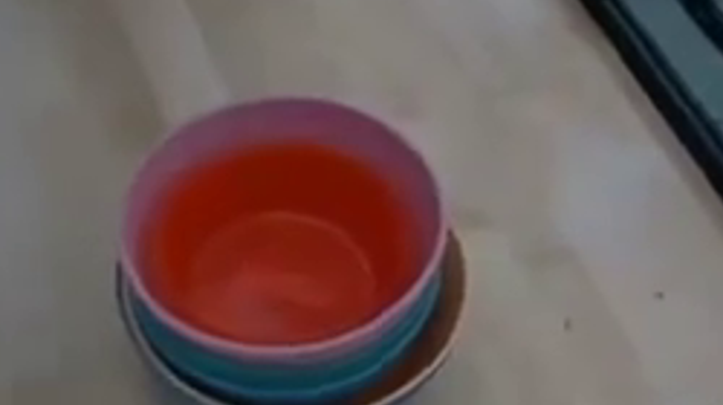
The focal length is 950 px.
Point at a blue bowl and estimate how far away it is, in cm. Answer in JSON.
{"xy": [270, 386], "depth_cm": 41.7}
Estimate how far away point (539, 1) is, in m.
0.740
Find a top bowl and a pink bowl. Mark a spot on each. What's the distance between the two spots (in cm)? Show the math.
Top bowl: at (284, 241), depth ≈ 49.6 cm
Pink bowl: at (270, 122), depth ≈ 47.1 cm
Gap across the image ≈ 5.8 cm
Depth gap = 49.6 − 47.1 = 2.5 cm
Straight-line distance = √(gap across the image² + depth gap²) = √(5.8² + 2.5²) = 6.3 cm
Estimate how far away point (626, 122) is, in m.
0.682
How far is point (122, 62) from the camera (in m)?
0.619
